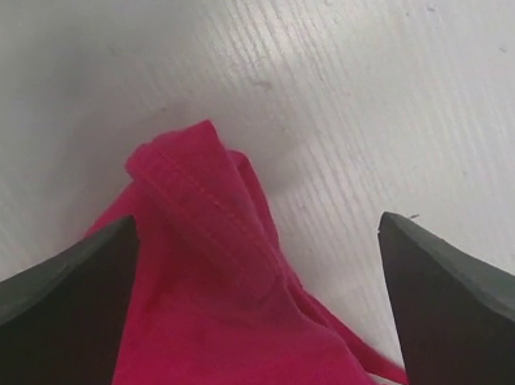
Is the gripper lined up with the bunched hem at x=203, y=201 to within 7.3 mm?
no
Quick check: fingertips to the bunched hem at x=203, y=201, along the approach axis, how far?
It's 9 mm.
